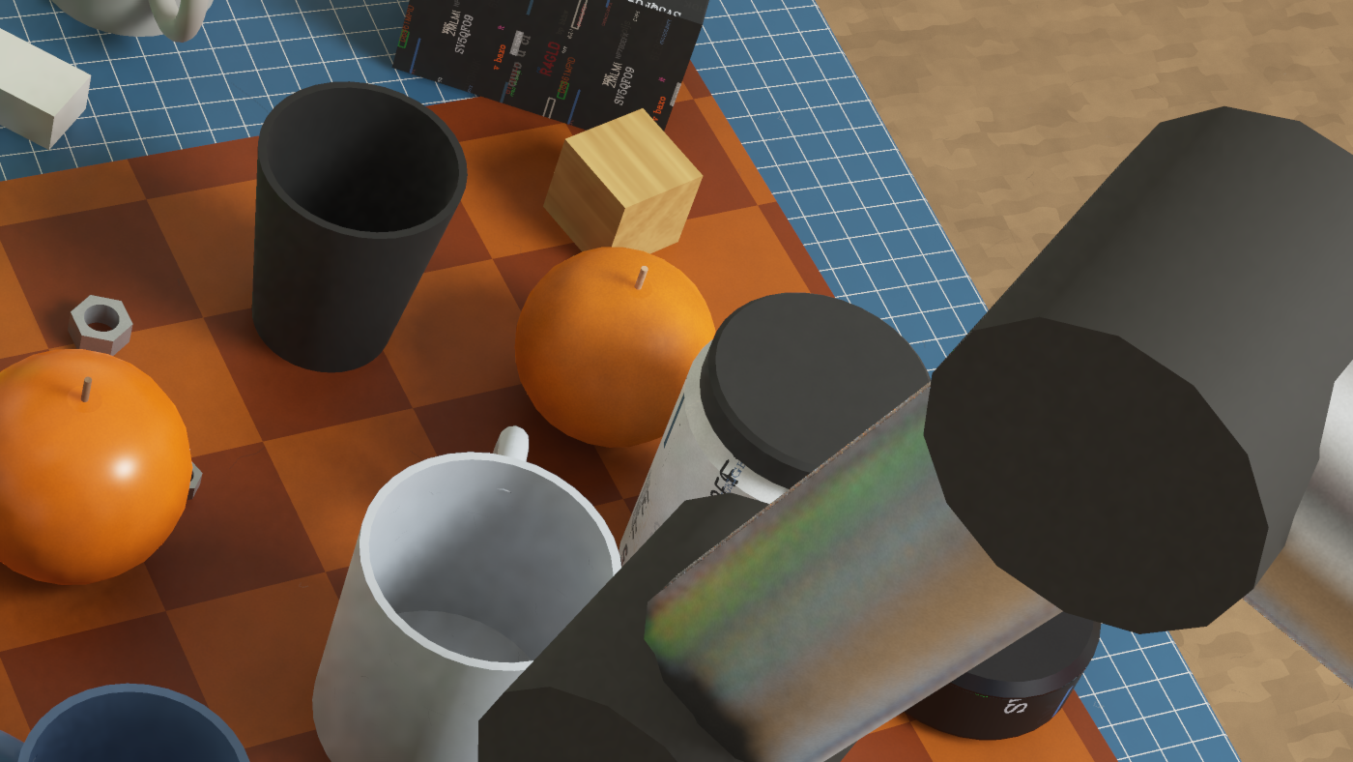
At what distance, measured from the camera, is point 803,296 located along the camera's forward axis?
1.101 metres

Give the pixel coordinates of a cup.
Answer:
(355, 184)

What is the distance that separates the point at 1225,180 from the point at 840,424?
361 millimetres

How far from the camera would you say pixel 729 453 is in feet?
3.509

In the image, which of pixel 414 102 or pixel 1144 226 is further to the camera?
pixel 414 102

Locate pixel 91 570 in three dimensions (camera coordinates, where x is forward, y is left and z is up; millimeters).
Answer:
(1067, 191, -62)

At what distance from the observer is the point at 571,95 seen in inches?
50.51

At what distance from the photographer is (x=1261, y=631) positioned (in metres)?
2.257

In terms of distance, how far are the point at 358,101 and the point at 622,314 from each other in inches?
4.79

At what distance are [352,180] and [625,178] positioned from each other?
10.8 cm

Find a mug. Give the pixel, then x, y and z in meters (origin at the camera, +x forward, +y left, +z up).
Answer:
[463, 589], at (1.116, 0.073, -0.071)

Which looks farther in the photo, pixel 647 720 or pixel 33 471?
pixel 33 471

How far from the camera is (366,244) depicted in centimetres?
111.7

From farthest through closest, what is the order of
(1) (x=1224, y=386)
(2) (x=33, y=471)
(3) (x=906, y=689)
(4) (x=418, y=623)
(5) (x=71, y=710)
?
(4) (x=418, y=623) > (2) (x=33, y=471) > (5) (x=71, y=710) > (3) (x=906, y=689) > (1) (x=1224, y=386)

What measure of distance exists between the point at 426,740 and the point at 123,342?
0.700 feet

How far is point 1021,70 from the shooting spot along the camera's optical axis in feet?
8.404

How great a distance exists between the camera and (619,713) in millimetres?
849

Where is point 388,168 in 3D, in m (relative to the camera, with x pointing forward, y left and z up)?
(1.179, 0.104, 0.076)

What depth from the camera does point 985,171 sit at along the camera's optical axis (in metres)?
2.478
